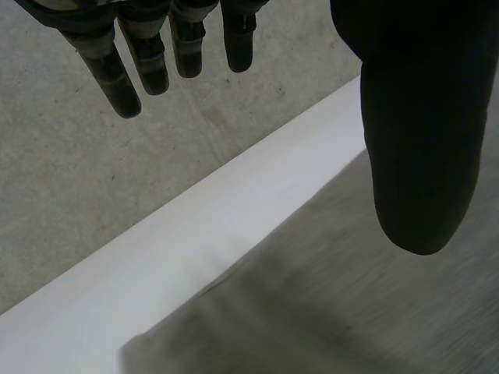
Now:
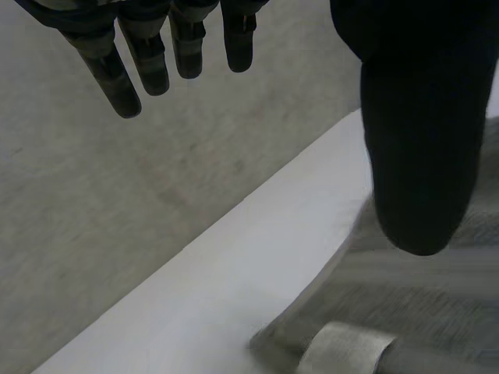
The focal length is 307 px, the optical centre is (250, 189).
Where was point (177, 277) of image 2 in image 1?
[219, 188]
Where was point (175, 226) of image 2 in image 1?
[217, 144]
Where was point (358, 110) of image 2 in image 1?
hidden
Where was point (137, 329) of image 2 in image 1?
[184, 225]
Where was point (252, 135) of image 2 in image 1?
[297, 61]
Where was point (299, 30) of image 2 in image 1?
out of view
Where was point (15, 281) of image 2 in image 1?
[75, 176]
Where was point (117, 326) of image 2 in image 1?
[164, 224]
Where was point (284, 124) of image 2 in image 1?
[330, 53]
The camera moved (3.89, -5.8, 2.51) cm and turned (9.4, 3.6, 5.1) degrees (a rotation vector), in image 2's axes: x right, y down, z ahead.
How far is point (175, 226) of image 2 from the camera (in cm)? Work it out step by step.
Same point in image 1: (217, 144)
Lens distortion: small
With the camera's turn undone = (217, 144) rotated by (-9.4, -3.6, -5.1) degrees = (196, 198)
Shift in y = 198 - 226 = -28 px
Pixels from centre = 198 - 189 = 9 px
Depth = (focal length * move down - pixels from centre * move ahead) / shift = (307 * (-5.8) - 9 * 2.51) / (-28) = (-1780.6 - 22.59) / (-28) = -1803.19 / (-28) = 64.4 cm
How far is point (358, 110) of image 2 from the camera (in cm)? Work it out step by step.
Same point in image 1: hidden, so can't triangulate
Depth by eye: about 96.1 cm
